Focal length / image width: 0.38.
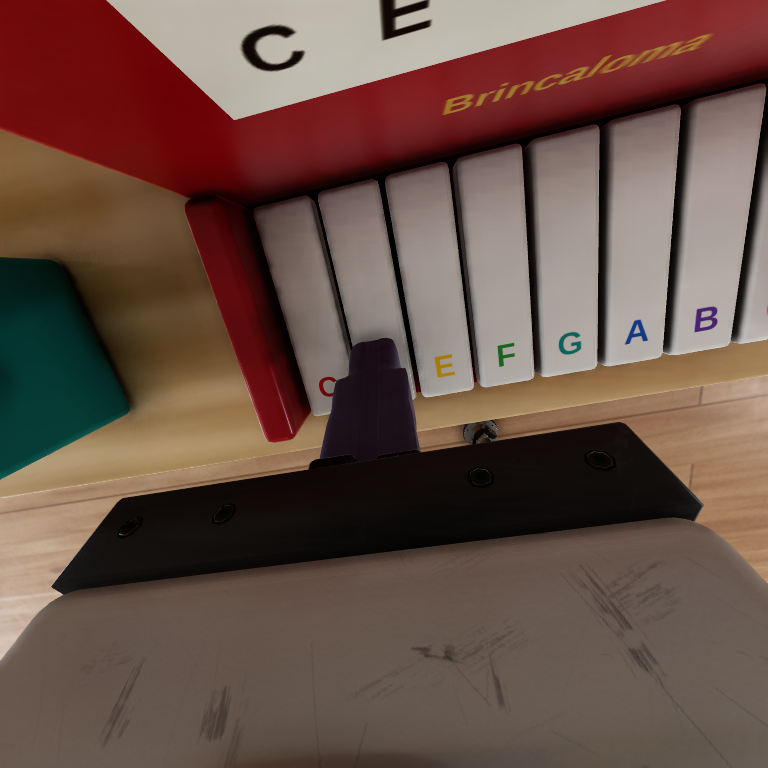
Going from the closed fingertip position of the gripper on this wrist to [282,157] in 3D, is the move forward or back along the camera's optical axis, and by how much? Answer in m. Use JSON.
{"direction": "back", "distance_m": 0.036}

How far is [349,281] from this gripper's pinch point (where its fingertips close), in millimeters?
41

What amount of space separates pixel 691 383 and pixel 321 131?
267 mm

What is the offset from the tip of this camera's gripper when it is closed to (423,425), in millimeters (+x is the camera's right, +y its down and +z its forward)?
(32, 43, 82)

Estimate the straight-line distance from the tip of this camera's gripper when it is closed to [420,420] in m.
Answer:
0.10

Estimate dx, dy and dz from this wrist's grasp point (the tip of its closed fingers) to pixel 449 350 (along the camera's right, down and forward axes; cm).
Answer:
(3.8, -0.5, 1.5)

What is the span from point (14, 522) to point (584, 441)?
5.837 ft

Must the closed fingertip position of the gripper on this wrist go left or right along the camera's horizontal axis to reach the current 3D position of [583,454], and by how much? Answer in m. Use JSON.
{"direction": "right", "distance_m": 0.040}

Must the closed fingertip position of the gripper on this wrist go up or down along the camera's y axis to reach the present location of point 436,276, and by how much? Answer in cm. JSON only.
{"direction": "up", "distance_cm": 4.0}

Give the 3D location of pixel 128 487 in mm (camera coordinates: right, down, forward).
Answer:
(-845, 342, 1057)

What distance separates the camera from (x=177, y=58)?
62 mm

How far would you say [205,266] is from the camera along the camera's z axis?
143mm

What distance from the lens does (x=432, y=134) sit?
0.12 metres

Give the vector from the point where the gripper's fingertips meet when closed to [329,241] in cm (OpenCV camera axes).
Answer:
(-2.3, -5.6, 0.1)

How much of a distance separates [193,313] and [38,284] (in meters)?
0.08

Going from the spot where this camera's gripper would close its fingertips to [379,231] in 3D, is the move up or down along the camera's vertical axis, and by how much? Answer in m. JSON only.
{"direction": "up", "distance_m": 0.059}

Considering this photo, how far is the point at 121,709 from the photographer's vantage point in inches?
1.58

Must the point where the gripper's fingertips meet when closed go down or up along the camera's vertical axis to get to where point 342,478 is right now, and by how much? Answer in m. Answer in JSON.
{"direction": "down", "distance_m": 0.031}

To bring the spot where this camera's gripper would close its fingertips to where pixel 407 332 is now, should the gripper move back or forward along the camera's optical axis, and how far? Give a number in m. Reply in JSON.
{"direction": "forward", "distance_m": 0.036}

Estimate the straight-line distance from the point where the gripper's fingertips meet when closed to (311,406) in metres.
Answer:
0.05
